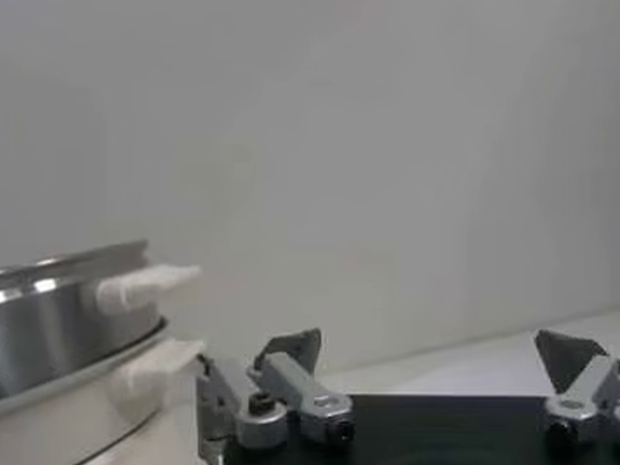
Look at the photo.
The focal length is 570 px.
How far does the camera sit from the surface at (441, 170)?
678mm
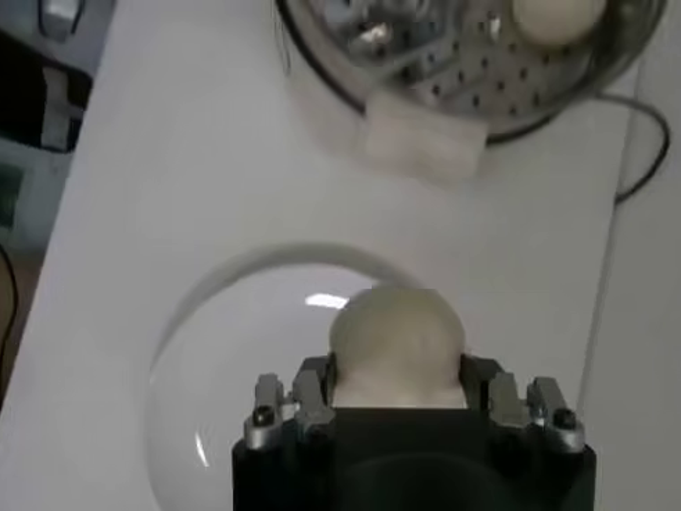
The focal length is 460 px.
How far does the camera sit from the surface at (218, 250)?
479mm
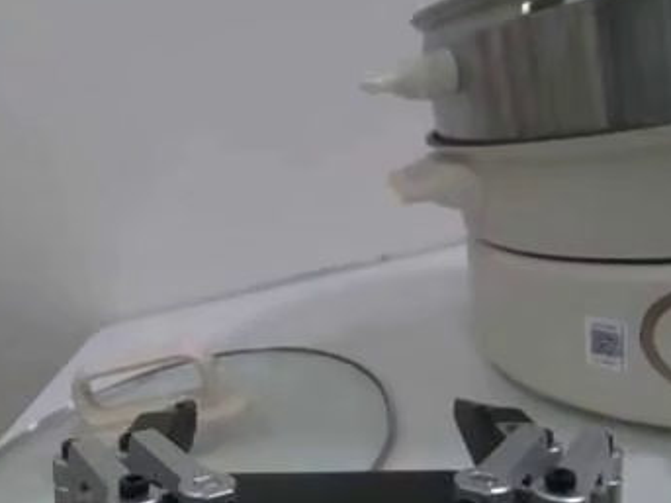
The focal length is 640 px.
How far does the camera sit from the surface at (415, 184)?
367mm
